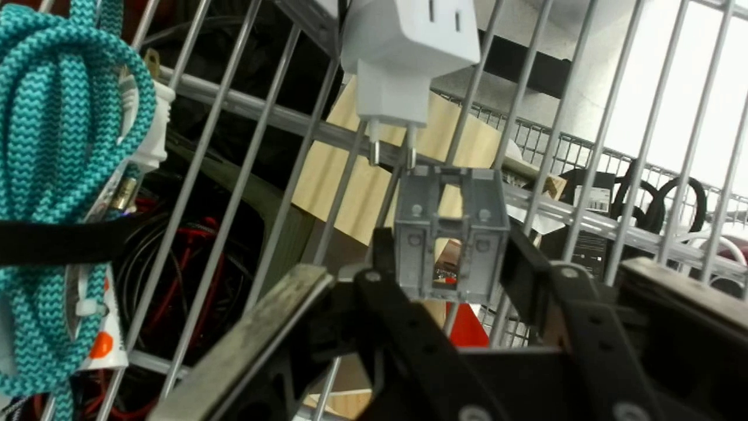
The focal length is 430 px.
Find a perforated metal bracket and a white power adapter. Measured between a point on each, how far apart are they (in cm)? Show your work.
Perforated metal bracket: at (479, 228), depth ≈ 16.0 cm
White power adapter: at (409, 38), depth ≈ 14.8 cm
Difference across the image ≈ 7.1 cm
Depth difference = 16.0 − 14.8 = 1.2 cm
Distance = √(difference across the image² + depth difference²) = √(7.1² + 1.2²) = 7.2 cm
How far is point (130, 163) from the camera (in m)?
0.158
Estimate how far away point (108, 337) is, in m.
0.146
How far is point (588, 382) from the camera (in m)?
0.075
